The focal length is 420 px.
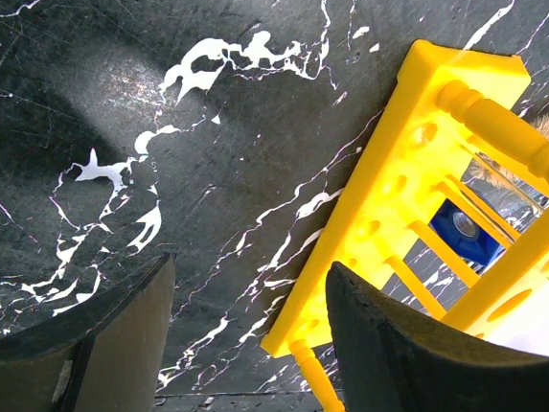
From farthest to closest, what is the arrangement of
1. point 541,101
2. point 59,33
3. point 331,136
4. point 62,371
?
point 541,101 → point 331,136 → point 59,33 → point 62,371

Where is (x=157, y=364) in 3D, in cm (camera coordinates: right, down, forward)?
(-3.5, 4.7, 12.1)

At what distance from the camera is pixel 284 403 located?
1.474ft

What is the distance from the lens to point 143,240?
7.19 inches

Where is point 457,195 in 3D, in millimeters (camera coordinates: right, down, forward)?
(98, -5, 226)

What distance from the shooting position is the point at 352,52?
0.544 feet

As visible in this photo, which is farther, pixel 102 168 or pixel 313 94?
pixel 313 94

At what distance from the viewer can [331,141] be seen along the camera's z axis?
0.20 meters

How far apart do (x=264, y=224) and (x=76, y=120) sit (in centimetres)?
11.0

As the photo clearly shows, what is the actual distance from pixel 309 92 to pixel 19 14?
104 millimetres

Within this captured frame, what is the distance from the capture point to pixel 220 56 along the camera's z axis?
14.1 centimetres

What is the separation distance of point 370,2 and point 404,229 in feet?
0.46

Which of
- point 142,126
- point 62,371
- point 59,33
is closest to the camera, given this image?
point 62,371

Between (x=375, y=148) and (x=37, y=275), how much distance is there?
0.532 ft

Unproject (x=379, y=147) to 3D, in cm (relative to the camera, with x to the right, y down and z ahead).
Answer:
(5.0, -2.8, 20.1)

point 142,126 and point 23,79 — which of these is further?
point 142,126

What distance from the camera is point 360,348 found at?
0.10 m

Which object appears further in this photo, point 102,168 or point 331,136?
point 331,136

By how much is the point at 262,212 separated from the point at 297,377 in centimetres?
26.2

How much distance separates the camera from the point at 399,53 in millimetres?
179

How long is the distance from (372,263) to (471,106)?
0.411ft

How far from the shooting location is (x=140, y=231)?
0.18 meters

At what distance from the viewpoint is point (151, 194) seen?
0.547 feet
